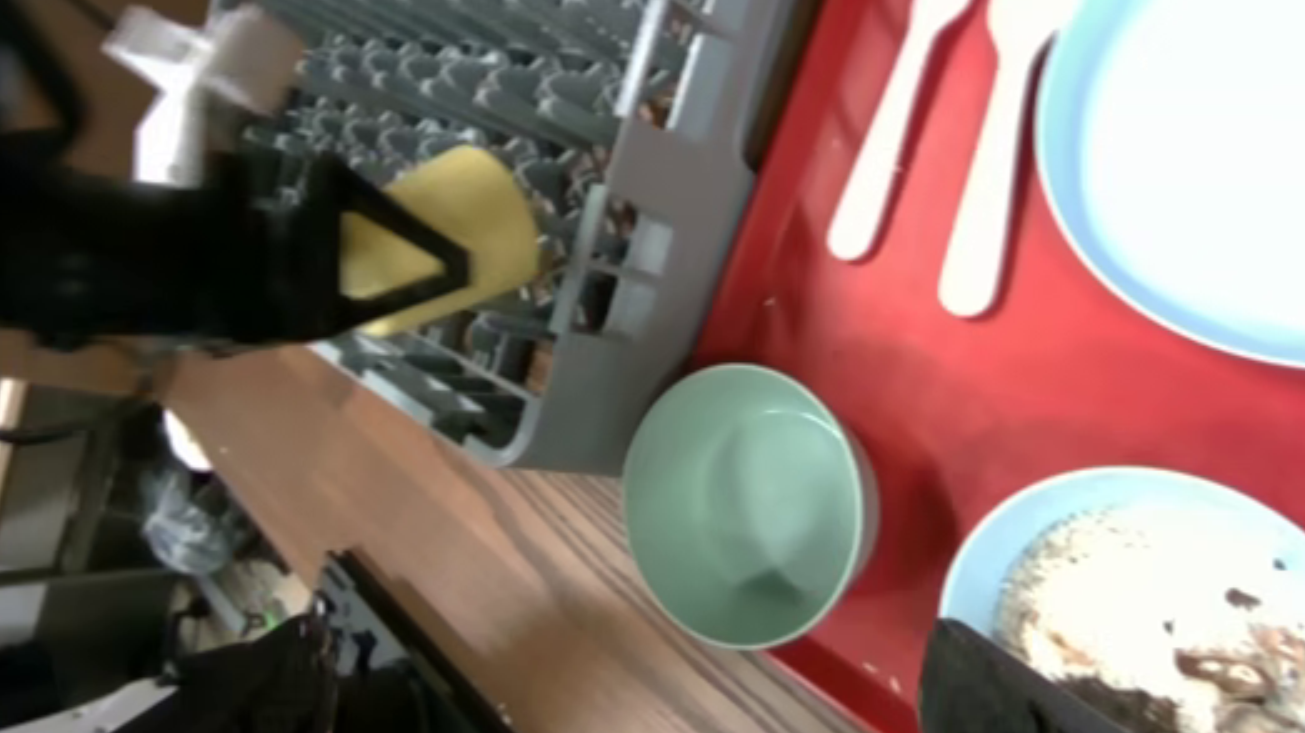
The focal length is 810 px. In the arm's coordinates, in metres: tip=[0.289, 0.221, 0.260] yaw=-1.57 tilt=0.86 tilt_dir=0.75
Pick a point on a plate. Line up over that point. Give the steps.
Plate: pixel (1236, 96)
Where the gripper would land: (1063, 544)
Gap right in the image ≈ 0.065 m
Gap up in the image ≈ 0.156 m
Image right, in the arm's axes = (cos(yaw), sin(yaw)) = (cos(-1.57), sin(-1.57)) = (0.001, -1.000)
Image up, in the arm's axes = (-sin(yaw), cos(yaw)) = (1.000, 0.001)
Move = gap right · image right + gap up · image up = 0.065 · (0.001, -1.000) + 0.156 · (1.000, 0.001) = (0.156, -0.065) m
New position = tip + move = (0.289, 0.221) + (0.156, -0.065) = (0.445, 0.156) m
Length of the move = √(0.156² + (-0.065)²) = 0.169 m
Lined up before moving (within 0.02 m)? 0.169 ≥ 0.02, so no
